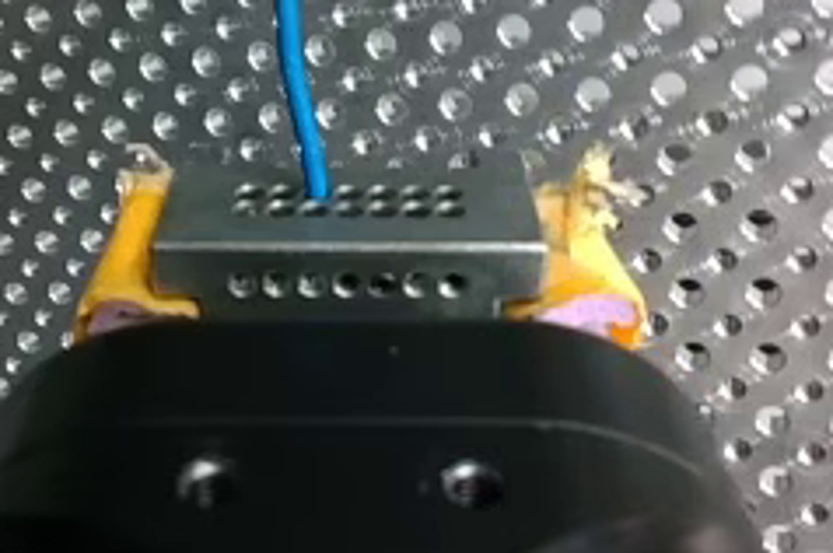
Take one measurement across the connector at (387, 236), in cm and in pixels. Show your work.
Physical span ≈ 4.1 cm
Endpoints: (152, 236), (540, 236)
Span in the image = 540 - 152 = 388 px
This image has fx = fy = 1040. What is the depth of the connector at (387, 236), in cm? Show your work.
Depth = focal length · physical span / span in the image = 1040 · 4.1 / 388 = 11.0 cm
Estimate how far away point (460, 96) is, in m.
0.305
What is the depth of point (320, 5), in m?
0.312
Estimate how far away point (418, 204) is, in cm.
11.6
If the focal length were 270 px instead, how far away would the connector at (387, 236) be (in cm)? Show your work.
Depth = focal length · physical span / span in the image = 270 · 4.1 / 388 = 2.9 cm
